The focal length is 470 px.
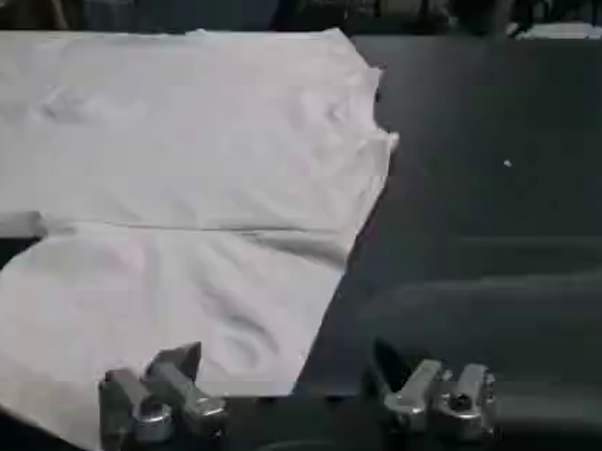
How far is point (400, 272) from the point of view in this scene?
0.992 feet

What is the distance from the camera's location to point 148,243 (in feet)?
0.937

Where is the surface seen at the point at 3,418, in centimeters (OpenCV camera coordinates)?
(-13.6, 8.9, 19.9)

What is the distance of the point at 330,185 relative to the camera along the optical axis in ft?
1.224

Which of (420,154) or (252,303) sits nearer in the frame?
(252,303)

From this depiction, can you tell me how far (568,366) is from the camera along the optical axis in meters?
0.246

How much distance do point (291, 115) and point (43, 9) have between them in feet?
3.224

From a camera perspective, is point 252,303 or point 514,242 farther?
point 514,242

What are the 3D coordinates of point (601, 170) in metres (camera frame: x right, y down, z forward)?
(0.269, -0.050, 0.436)

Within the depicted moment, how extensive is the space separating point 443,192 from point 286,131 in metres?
0.155

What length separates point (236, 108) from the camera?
0.480 metres

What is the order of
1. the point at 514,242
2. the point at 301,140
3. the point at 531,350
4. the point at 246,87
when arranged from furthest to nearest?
the point at 246,87
the point at 301,140
the point at 514,242
the point at 531,350

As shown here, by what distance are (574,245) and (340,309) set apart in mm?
188

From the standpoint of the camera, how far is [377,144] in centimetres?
43.3

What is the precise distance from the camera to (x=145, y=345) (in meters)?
0.231

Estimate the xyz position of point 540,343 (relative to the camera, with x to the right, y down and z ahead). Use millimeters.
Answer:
(130, 64, 259)

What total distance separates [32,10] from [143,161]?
105.6 cm

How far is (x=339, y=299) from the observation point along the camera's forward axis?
27.3 centimetres

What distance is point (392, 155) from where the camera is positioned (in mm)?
434

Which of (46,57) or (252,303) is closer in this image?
(252,303)

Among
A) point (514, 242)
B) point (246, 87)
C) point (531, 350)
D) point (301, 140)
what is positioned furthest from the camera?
point (246, 87)

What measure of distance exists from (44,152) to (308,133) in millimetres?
238

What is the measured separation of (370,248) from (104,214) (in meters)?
0.190
